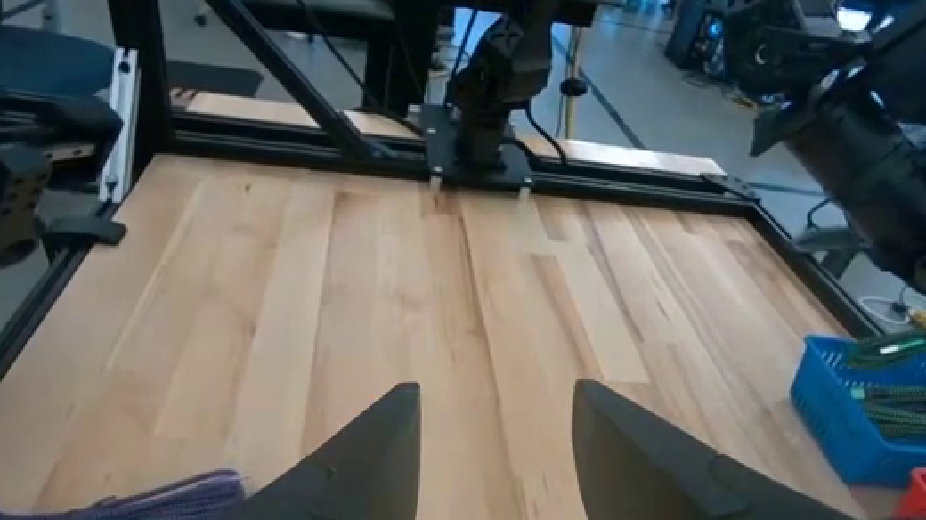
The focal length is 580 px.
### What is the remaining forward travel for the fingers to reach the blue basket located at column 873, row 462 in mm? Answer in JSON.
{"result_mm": 241}

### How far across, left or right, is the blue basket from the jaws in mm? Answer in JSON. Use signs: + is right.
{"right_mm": 285}

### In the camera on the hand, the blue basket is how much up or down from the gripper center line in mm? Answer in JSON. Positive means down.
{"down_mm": 185}

